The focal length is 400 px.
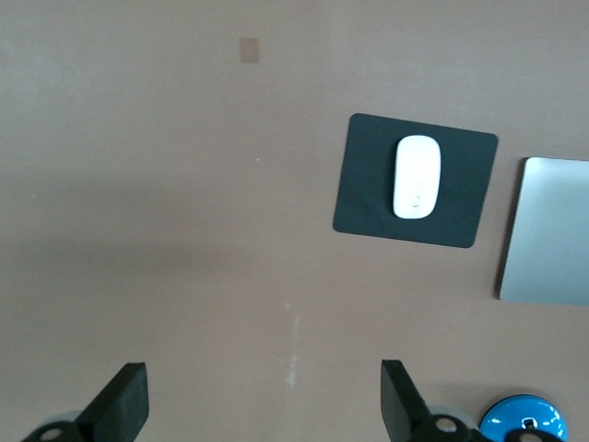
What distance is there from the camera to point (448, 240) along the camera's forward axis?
1.869 ft

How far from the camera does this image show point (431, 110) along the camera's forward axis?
1.728 ft

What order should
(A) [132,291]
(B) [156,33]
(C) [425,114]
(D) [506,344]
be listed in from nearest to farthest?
(B) [156,33] → (C) [425,114] → (A) [132,291] → (D) [506,344]

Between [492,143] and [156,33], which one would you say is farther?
[492,143]

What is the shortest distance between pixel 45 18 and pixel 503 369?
0.810 metres

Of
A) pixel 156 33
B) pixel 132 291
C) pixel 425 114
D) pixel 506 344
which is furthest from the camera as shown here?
pixel 506 344

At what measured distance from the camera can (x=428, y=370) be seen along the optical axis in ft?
2.019

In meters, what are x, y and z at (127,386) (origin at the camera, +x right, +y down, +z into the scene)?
(-0.056, 0.055, 0.131)

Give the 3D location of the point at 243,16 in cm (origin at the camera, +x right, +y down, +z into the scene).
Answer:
(-6.4, -25.5, 48.9)

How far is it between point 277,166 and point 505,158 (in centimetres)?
31.6

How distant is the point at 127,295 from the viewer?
56.4 centimetres

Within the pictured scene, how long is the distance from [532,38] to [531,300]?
1.211ft

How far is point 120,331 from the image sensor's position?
22.68 inches

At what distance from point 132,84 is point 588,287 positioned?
710 millimetres

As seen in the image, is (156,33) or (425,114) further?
(425,114)

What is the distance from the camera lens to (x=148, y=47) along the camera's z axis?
1.612 ft

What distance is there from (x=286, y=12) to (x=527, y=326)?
0.571 m

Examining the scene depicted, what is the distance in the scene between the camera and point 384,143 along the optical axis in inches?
20.97

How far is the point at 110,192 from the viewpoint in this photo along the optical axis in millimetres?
530

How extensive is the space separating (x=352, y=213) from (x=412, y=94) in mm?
177

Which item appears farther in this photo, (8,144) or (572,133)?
(572,133)

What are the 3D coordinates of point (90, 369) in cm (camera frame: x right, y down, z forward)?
(-30.6, 22.2, 58.7)

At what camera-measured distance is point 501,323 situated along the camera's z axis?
0.603m
